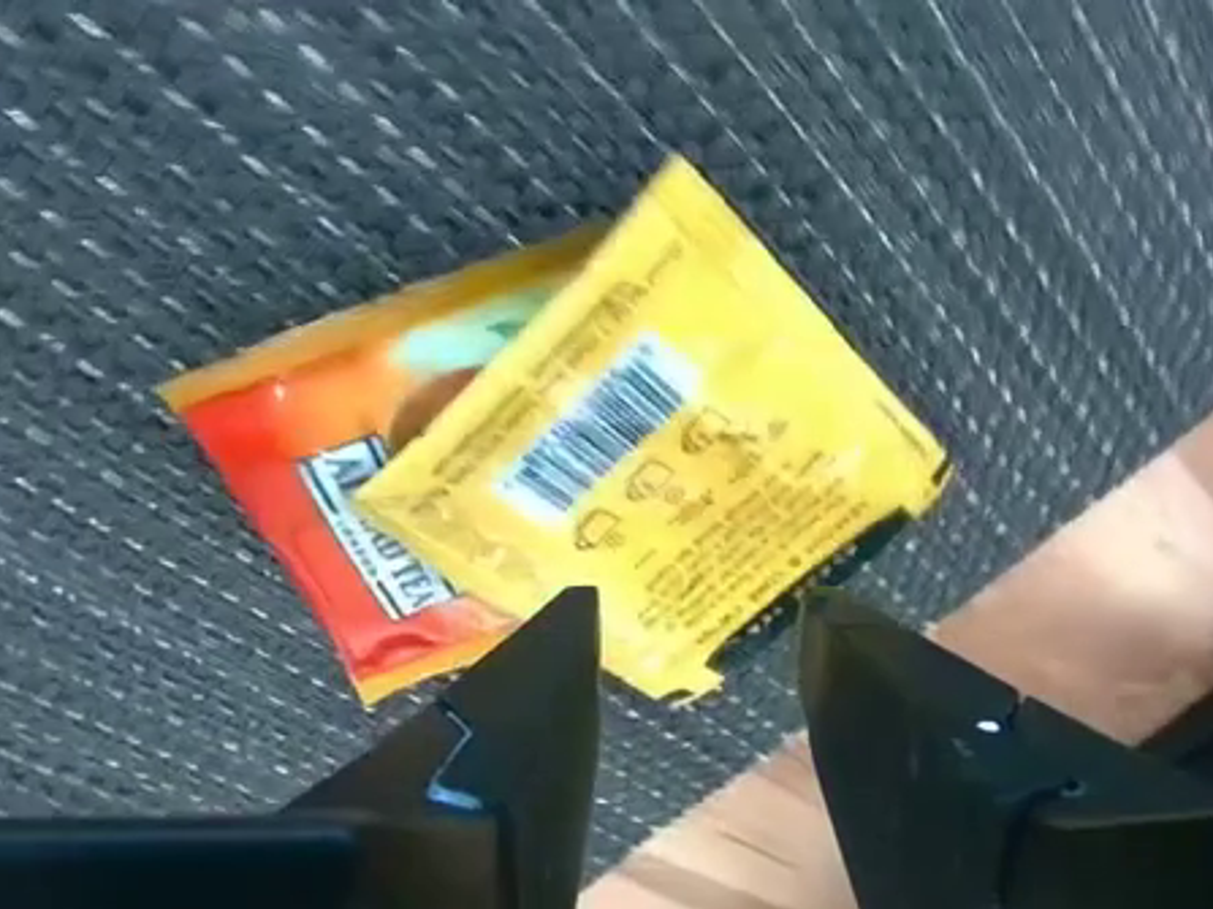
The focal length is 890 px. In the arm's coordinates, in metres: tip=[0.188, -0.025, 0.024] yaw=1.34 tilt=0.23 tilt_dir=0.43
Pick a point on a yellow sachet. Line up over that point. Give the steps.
Yellow sachet: at (639, 489)
Where the gripper would land: (669, 496)
Gap right in the image ≈ -0.005 m
Gap up in the image ≈ 0.002 m
Image right, in the arm's axes = (cos(yaw), sin(yaw)) = (cos(1.34), sin(1.34)) = (0.229, 0.973)
Image up, in the arm's axes = (-sin(yaw), cos(yaw)) = (-0.973, 0.229)
Move = gap right * image right + gap up * image up = -0.005 * (0.229, 0.973) + 0.002 * (-0.973, 0.229) = (-0.003, -0.004) m
Goal = tip + move = (0.188, -0.025) + (-0.003, -0.004) = (0.185, -0.029) m
Distance to move = sqrt((-0.003)^2 + (-0.004)^2) = 0.005 m
Lined up already (within 0.02 m)? 0.005 < 0.02, so yes
